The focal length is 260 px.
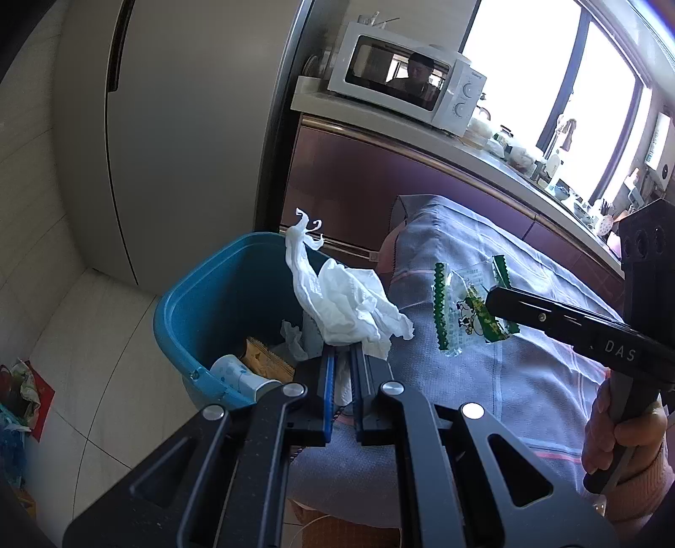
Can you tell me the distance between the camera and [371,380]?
86 millimetres

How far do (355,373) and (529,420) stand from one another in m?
0.186

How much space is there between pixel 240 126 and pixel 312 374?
1.737 feet

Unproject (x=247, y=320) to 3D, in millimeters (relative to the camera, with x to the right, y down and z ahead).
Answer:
(-131, 68, 348)

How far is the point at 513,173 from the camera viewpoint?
2.289 feet

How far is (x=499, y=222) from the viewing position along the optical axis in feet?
2.088

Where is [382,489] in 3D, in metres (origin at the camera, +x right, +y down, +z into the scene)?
(0.023, 0.118, 0.104)

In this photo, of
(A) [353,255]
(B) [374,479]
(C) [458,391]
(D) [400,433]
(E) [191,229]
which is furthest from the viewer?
(A) [353,255]

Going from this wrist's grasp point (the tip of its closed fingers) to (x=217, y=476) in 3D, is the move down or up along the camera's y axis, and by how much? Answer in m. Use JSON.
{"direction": "down", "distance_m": 0.018}

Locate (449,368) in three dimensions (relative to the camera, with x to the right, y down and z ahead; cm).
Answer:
(7.9, 6.9, 16.7)

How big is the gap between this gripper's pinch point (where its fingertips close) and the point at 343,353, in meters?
0.021

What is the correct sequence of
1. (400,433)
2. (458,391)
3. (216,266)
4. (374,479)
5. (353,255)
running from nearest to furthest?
(400,433)
(374,479)
(458,391)
(216,266)
(353,255)

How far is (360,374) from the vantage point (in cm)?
8.7

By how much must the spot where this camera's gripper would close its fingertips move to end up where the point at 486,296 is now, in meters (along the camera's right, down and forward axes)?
(0.091, -0.020, 0.012)

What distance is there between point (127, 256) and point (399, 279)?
95.4 cm

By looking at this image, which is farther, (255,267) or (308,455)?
(255,267)

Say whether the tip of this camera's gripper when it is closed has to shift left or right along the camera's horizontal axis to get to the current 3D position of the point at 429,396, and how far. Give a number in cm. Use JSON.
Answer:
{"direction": "right", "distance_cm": 5.8}

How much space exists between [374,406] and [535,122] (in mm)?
1590

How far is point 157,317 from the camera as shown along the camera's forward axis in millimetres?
179

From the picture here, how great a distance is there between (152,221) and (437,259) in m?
0.755

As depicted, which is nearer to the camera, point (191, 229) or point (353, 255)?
point (191, 229)

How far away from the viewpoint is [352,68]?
22.71 inches

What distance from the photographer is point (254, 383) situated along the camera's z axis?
21.9cm

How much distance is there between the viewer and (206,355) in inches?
11.26

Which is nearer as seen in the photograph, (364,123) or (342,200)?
(364,123)

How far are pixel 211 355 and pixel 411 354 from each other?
25.4 centimetres

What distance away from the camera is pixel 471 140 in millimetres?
772
